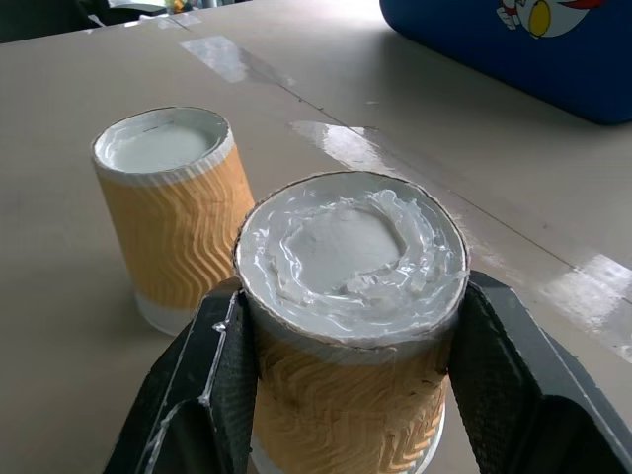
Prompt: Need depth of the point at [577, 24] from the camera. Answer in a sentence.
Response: The photo places the point at [577, 24] at a depth of 0.289 m.

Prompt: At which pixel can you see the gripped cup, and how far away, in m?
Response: [352, 325], 0.073 m

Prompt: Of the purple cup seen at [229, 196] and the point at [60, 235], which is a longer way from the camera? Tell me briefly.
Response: I can't spot any purple cup.

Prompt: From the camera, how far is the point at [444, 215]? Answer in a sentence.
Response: The point at [444, 215] has a depth from the camera of 0.094 m.

